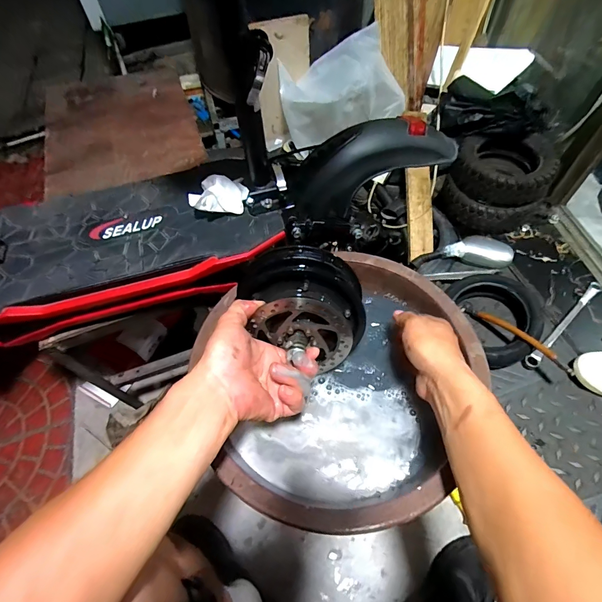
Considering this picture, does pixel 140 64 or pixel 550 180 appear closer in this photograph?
pixel 550 180

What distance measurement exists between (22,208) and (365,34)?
98.7 cm

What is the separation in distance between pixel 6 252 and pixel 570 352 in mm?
1124

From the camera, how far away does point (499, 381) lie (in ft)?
2.84

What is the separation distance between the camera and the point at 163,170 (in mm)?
759

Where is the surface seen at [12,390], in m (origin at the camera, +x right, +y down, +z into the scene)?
(-0.747, 0.232, 0.932)

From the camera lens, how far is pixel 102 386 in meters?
0.74

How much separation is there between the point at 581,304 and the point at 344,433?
2.579 feet

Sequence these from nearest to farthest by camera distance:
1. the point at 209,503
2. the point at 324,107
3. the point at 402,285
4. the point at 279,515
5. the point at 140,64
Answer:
the point at 279,515 < the point at 402,285 < the point at 209,503 < the point at 324,107 < the point at 140,64

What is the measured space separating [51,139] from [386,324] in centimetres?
88.5

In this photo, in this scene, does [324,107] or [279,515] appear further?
[324,107]

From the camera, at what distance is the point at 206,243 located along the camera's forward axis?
1.793 feet

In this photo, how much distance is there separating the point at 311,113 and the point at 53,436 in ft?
3.53

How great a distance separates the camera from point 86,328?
57.6cm

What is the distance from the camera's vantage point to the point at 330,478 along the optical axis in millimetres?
441

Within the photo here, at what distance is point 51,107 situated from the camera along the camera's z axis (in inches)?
37.58

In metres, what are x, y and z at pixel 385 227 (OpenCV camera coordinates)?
(0.246, -0.213, 1.050)

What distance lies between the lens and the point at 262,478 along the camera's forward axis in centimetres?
43.3

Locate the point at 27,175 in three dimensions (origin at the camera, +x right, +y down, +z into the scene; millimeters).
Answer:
(-1138, -525, 1502)

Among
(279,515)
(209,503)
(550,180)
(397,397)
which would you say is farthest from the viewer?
(550,180)

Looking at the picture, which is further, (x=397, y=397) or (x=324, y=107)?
(x=324, y=107)

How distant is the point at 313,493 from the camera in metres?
0.43

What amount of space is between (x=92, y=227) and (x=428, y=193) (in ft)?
2.81
